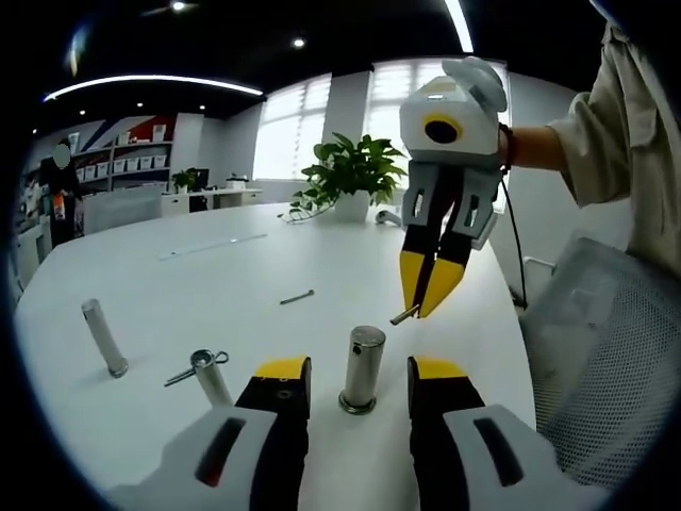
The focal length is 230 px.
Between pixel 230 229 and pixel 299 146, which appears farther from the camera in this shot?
pixel 299 146

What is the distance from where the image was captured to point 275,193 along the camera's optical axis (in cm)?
348.8

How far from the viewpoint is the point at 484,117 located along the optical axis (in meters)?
0.105

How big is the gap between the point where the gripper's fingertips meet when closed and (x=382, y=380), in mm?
62

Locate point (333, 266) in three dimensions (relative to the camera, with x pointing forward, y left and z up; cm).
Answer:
(39.1, 3.9, -1.2)

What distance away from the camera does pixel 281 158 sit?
3.321 m

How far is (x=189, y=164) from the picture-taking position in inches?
144.54

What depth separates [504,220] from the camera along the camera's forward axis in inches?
75.27

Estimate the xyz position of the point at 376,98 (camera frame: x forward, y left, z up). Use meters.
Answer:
(2.320, -0.255, 2.043)

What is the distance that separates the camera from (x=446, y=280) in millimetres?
147

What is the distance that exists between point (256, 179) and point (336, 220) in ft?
11.881

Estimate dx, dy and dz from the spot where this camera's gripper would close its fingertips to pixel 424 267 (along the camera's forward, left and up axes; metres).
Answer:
(0.045, -0.046, 0.053)

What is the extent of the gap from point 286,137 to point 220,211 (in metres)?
2.963

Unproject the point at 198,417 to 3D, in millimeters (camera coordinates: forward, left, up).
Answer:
(93, 105, -105)

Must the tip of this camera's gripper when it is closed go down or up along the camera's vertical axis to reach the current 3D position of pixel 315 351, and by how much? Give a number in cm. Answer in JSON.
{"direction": "down", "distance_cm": 2.3}

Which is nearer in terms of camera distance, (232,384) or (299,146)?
(232,384)

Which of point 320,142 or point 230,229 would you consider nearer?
point 230,229

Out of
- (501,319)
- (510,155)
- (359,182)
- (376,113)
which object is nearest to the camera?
(510,155)

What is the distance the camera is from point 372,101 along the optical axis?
235.0cm

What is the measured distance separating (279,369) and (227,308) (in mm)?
179

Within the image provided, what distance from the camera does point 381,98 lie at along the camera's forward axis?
228.5cm

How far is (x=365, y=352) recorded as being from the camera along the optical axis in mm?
111

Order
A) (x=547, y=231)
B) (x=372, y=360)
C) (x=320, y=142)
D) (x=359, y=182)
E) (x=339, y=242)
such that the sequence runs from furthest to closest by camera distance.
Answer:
(x=320, y=142) > (x=547, y=231) > (x=359, y=182) > (x=339, y=242) > (x=372, y=360)

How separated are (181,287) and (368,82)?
10.176 feet

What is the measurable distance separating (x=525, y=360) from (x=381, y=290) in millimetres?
219

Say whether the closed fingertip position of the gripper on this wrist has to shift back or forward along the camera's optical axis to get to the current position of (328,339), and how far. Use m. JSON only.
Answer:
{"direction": "forward", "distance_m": 0.090}

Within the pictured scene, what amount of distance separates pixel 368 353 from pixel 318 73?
387.7 cm
